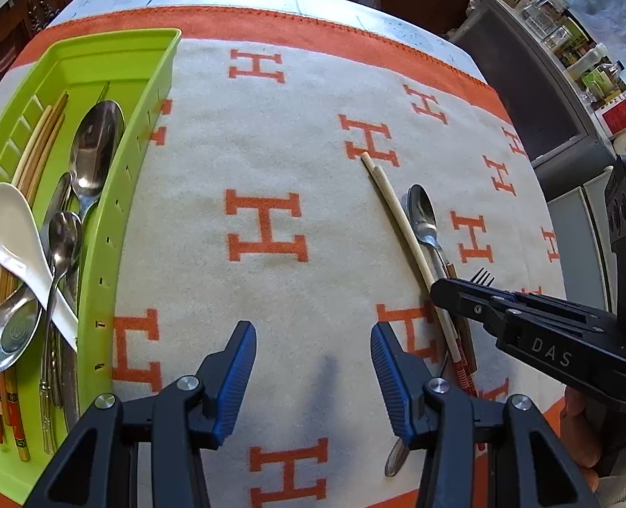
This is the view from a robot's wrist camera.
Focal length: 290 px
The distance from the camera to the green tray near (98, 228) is 9.8 cm.
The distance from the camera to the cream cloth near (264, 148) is 18.4 cm.
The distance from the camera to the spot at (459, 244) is 21.6 cm.
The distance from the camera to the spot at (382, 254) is 19.0 cm.
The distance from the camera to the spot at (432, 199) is 21.9 cm.
